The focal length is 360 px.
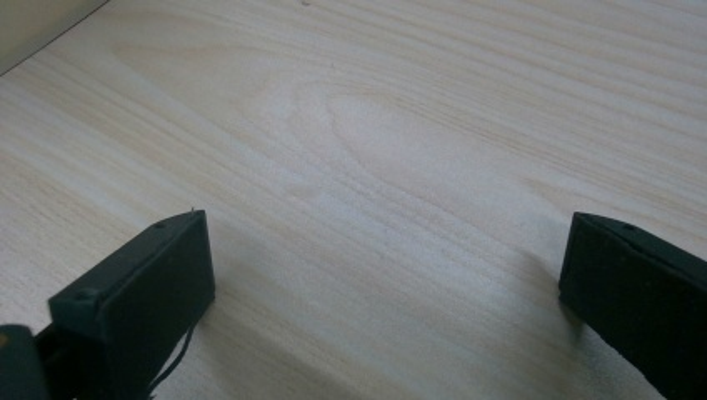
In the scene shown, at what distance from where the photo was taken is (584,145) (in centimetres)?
12.5

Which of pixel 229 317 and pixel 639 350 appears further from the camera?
pixel 229 317

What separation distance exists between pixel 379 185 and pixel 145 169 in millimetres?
82

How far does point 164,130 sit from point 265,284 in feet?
0.239

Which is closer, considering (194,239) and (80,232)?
(194,239)

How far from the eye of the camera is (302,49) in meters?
0.151

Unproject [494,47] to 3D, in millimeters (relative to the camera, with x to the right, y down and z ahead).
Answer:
(58, -62, 148)

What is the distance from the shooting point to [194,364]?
0.296ft

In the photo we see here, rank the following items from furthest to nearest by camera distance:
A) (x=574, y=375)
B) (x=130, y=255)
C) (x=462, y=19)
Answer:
(x=462, y=19) → (x=574, y=375) → (x=130, y=255)

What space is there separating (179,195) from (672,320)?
0.427 ft

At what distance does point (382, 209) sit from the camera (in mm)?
117

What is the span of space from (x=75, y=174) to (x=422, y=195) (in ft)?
0.399

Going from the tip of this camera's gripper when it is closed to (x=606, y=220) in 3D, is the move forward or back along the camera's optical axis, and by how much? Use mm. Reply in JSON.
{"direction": "back", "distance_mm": 35}

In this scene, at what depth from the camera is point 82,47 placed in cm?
15.7

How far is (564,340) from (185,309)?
96 mm

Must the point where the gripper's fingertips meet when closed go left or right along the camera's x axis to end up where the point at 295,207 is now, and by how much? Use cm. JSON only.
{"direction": "left", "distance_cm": 2.7}

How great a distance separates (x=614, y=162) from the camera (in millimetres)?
121

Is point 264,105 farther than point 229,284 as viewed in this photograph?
Yes

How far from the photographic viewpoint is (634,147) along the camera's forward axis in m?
0.123

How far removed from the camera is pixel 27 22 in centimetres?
15.2

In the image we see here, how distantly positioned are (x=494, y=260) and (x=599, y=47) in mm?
106

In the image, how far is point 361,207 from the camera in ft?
0.386

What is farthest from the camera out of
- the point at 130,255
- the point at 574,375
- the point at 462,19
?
the point at 462,19

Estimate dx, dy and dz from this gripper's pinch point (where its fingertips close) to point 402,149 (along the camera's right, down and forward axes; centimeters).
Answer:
(0.9, -2.4, 1.5)

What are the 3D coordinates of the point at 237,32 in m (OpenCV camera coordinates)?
(-0.050, -0.073, 0.158)

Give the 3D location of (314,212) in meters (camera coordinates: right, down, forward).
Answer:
(-0.012, 0.004, 0.117)

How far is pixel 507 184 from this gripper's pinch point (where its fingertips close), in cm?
4.5
